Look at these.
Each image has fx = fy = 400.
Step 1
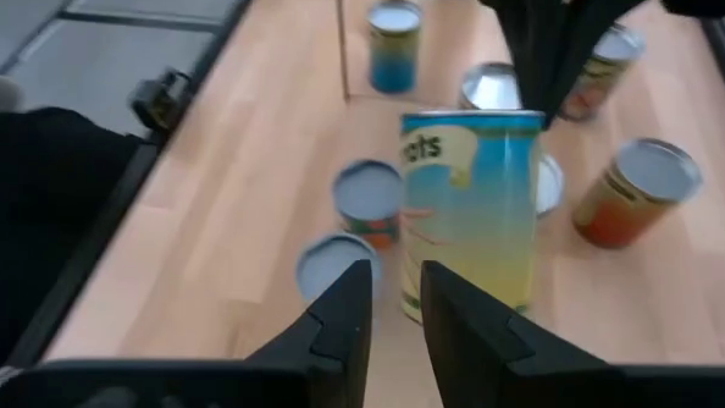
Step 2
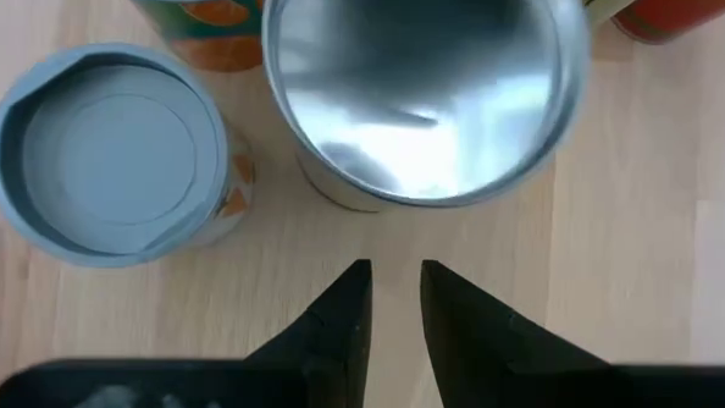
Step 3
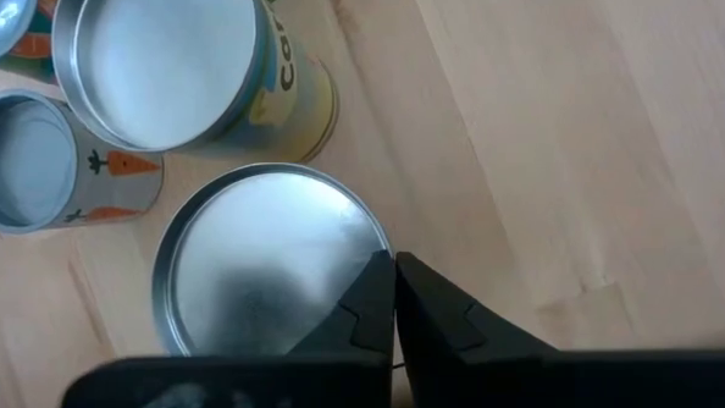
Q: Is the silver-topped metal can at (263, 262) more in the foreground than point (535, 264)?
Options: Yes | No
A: Yes
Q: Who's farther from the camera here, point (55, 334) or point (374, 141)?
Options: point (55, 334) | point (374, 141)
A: point (55, 334)
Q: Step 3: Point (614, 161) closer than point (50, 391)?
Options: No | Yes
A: Yes
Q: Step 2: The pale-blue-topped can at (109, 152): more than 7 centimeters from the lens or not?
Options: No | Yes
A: Yes
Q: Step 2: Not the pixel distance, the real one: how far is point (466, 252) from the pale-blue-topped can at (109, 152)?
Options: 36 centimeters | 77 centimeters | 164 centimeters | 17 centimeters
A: 17 centimeters
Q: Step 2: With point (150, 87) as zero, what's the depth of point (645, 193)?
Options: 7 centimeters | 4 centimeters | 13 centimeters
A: 13 centimeters
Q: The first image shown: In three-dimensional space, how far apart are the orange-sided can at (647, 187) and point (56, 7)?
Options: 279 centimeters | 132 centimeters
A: 279 centimeters
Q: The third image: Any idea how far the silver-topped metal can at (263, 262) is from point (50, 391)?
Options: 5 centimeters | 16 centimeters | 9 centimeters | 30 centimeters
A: 30 centimeters
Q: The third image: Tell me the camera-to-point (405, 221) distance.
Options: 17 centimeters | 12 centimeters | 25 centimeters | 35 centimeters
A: 25 centimeters
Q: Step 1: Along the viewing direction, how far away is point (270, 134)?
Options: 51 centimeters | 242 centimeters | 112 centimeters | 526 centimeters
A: 51 centimeters
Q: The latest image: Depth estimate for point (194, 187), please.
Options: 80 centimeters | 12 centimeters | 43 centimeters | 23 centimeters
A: 23 centimeters
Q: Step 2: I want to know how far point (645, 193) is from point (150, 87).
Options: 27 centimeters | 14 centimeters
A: 27 centimeters
